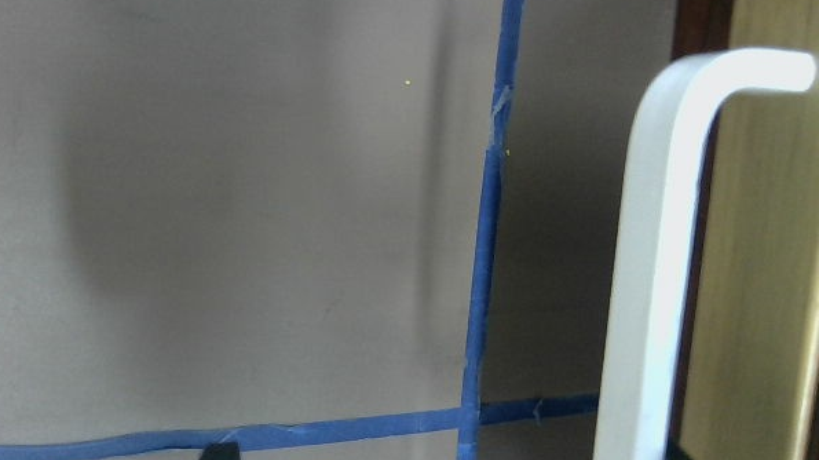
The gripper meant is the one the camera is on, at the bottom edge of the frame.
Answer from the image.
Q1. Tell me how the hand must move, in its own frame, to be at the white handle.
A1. right by 0.047 m, then up by 0.084 m, then back by 0.023 m

